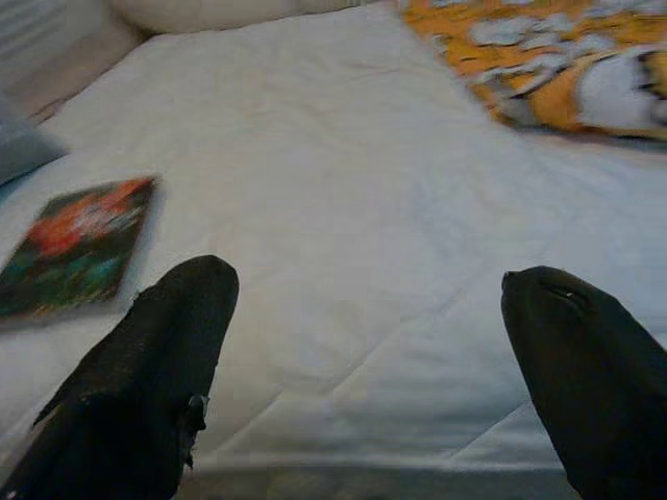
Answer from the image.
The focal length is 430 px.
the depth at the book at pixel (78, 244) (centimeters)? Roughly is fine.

about 46 centimeters

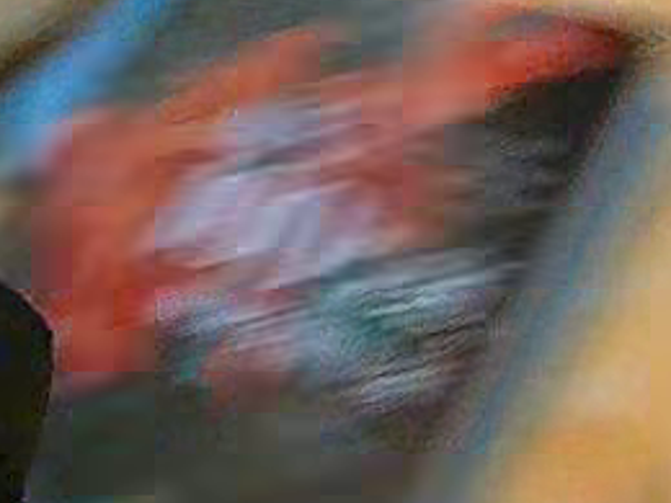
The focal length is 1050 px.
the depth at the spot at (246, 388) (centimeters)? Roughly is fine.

about 20 centimeters

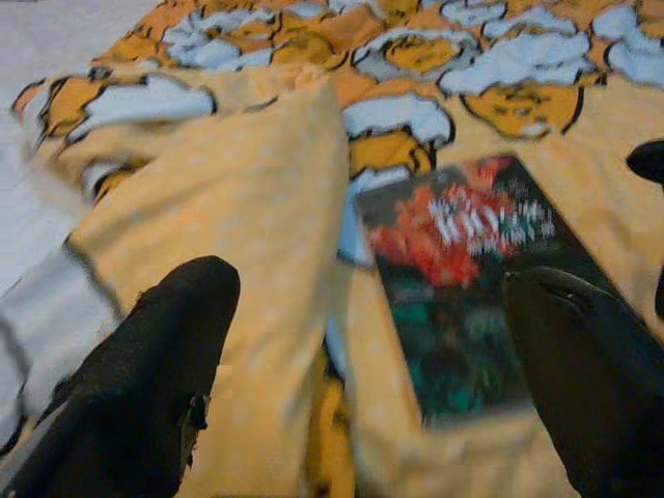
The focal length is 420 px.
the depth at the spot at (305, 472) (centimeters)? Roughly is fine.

about 21 centimeters

